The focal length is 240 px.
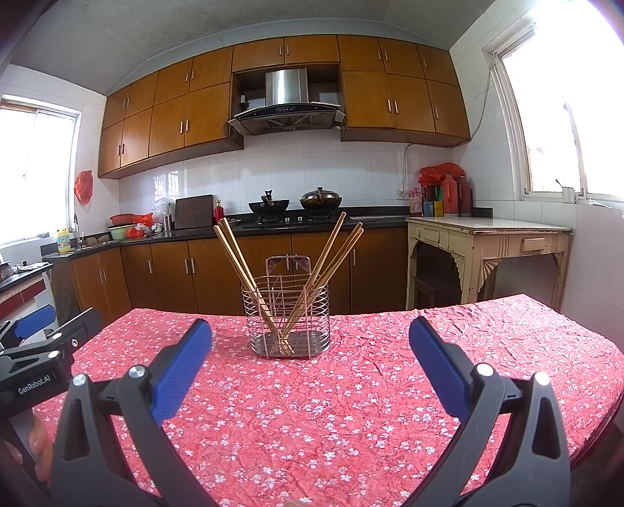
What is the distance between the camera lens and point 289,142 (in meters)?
1.929

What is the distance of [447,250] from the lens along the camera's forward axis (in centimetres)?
91.7

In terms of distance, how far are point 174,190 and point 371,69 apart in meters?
2.082

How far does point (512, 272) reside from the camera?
4.056ft

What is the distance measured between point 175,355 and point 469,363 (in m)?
0.112

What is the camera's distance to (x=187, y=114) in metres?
1.533

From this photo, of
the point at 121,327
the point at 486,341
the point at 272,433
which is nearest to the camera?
the point at 272,433

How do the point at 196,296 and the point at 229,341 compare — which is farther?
the point at 196,296

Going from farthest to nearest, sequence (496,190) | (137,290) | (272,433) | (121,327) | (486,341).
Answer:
(137,290)
(496,190)
(121,327)
(486,341)
(272,433)

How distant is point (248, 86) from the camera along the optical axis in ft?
5.698

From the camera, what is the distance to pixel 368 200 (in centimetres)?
200.6

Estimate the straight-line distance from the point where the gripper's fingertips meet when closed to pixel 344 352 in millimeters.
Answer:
306

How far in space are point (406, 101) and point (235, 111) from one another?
4.518ft

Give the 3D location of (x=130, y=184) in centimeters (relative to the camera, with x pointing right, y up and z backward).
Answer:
(-198.6, 77.2, -200.5)

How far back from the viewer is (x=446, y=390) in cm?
6.8

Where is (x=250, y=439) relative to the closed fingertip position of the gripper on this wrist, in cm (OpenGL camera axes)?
(-7.2, -17.8, -8.1)

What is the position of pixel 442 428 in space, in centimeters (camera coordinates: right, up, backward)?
(15.6, -20.8, -19.8)

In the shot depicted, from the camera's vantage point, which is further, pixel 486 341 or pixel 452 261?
pixel 452 261

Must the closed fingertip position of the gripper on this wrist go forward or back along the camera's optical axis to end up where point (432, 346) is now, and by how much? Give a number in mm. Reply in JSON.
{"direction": "back", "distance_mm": 46}

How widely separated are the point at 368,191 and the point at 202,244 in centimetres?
140.3

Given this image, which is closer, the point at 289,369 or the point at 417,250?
the point at 289,369

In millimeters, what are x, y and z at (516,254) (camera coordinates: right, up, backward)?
(838, 1, -710)

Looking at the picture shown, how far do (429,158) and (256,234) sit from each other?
1694 millimetres

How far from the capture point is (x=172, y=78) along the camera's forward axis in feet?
4.771

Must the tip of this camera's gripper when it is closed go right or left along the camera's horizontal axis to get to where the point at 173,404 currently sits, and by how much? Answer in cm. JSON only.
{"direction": "left", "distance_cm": 5.2}

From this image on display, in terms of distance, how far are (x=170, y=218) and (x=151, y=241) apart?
54.5 centimetres

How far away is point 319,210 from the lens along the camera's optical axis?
1718 mm
